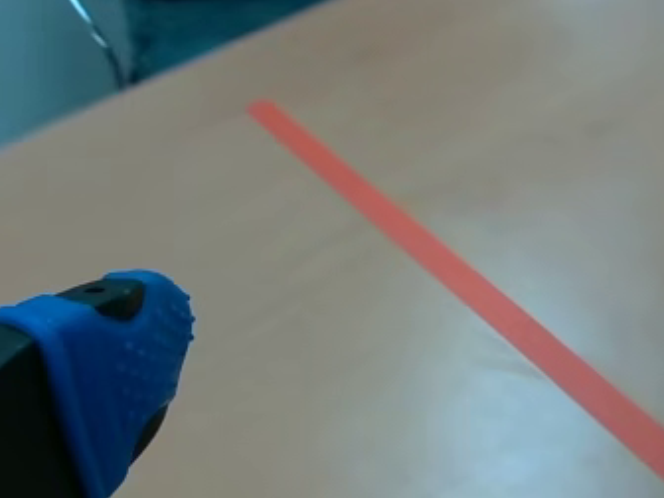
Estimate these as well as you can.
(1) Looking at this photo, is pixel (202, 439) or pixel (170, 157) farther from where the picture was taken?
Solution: pixel (170, 157)
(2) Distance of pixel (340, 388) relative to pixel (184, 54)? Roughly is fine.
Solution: 67 cm
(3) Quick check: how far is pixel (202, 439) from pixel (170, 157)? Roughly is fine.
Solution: 24 cm
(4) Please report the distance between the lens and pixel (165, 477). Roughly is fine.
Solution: 37 cm
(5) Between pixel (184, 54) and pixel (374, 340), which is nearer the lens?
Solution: pixel (374, 340)
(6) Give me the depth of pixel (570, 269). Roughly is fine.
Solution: 41 cm
